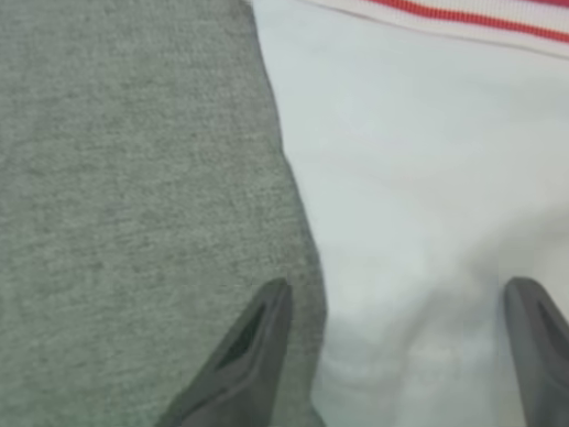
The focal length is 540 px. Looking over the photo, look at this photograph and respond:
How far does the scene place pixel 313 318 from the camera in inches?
3.96

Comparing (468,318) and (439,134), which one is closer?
(468,318)

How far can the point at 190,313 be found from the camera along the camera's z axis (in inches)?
3.89

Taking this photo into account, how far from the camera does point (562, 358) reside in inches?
3.08

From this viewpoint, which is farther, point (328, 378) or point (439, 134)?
point (439, 134)

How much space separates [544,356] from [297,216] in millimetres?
55

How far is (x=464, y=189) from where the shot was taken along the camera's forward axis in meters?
0.111

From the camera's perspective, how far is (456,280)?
9.9cm

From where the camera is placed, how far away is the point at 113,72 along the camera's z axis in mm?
130

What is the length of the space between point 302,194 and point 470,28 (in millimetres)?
65

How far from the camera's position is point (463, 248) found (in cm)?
10.1

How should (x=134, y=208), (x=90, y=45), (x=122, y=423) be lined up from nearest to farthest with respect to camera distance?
(x=122, y=423) < (x=134, y=208) < (x=90, y=45)

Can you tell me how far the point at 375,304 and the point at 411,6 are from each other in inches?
3.21

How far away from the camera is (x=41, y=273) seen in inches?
4.06

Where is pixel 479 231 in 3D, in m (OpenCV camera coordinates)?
(0.039, 0.003, 0.104)

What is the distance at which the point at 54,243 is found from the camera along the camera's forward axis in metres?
0.107

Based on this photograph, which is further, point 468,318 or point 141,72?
point 141,72

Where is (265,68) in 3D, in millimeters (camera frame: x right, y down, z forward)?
(-3, -33, 131)

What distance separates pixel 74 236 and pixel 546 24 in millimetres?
121

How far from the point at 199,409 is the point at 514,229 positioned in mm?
72

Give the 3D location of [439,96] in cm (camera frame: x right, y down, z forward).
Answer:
(3.7, -2.8, 12.6)

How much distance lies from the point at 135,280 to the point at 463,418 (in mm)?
65

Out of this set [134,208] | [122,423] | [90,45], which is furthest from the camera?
[90,45]
